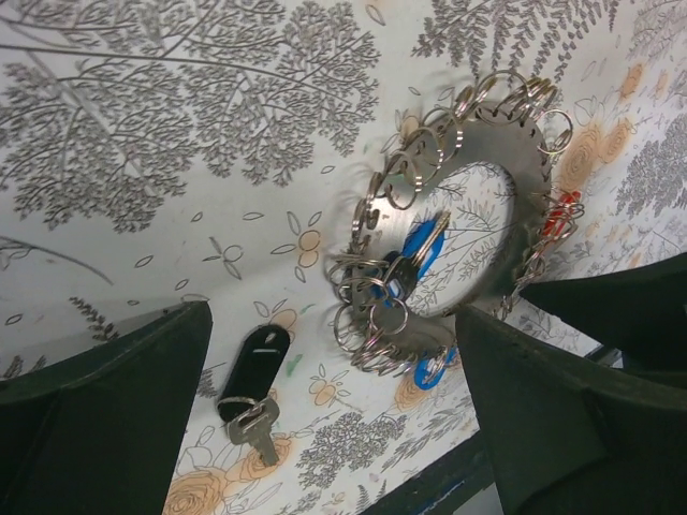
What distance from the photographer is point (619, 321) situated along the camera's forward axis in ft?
0.894

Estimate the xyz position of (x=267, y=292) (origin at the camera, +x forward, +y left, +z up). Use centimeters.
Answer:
(16.5, 2.6, -1.2)

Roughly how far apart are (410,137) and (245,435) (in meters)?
0.149

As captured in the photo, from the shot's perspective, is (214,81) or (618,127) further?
(618,127)

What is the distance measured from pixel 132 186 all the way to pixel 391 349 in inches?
6.08

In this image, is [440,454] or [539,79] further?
[440,454]

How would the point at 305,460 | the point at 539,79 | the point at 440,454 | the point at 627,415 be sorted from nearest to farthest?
1. the point at 627,415
2. the point at 539,79
3. the point at 305,460
4. the point at 440,454

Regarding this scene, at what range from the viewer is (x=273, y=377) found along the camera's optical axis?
184mm

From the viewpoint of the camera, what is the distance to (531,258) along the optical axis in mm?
266

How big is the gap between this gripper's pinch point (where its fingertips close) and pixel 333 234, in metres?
0.036

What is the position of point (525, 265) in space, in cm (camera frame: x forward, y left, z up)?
(26.6, -12.1, -0.3)

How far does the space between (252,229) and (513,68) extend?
140 mm

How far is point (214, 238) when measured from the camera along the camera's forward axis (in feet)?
0.465

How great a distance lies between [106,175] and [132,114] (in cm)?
1.8

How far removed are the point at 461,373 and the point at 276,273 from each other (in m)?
0.189

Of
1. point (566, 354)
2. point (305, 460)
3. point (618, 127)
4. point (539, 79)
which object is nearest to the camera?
point (566, 354)

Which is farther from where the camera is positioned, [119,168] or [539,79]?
[539,79]

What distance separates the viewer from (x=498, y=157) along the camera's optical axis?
0.211 metres

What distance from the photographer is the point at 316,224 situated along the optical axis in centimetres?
16.4

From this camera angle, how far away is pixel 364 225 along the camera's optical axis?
0.587 ft

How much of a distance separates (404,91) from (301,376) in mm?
132

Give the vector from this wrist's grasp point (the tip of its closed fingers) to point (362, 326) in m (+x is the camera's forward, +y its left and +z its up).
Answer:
(0.058, -0.015, -0.014)

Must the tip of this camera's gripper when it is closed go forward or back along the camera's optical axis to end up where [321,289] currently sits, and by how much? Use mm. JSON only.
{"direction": "forward", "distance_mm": 32}

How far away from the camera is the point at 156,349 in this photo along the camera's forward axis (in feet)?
0.348

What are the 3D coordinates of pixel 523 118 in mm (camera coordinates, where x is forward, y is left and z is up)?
(210, -94, 72)

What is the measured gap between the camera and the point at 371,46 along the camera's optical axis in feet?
0.474

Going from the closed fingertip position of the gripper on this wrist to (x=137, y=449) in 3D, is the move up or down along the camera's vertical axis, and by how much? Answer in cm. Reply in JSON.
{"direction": "down", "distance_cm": 2.6}
